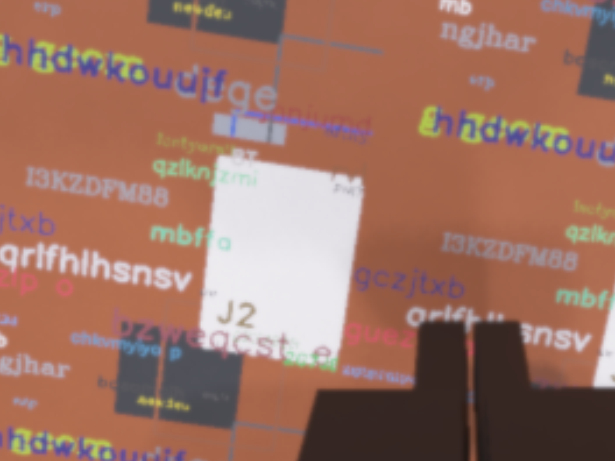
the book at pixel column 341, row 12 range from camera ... 129 millimetres
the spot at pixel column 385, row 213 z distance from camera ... 138 millimetres
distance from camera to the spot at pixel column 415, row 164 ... 135 millimetres
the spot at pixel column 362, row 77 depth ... 132 millimetres
